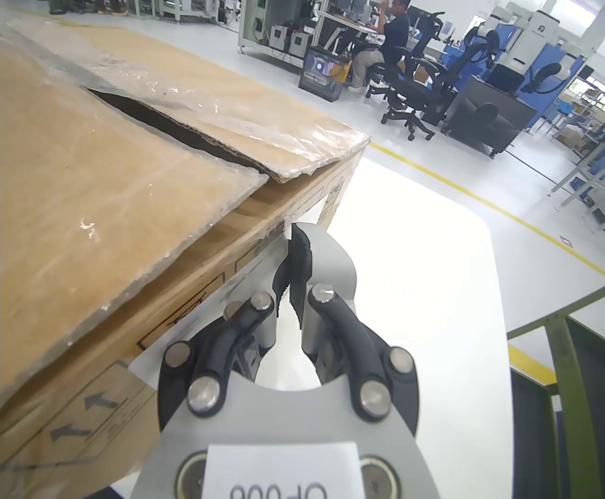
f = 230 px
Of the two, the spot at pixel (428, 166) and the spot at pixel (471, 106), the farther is the spot at pixel (471, 106).
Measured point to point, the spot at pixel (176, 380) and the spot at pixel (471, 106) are twelve feet apart.
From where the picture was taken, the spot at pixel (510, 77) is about seven feet away.
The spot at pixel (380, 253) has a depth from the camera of one foot.
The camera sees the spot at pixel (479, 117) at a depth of eight feet.
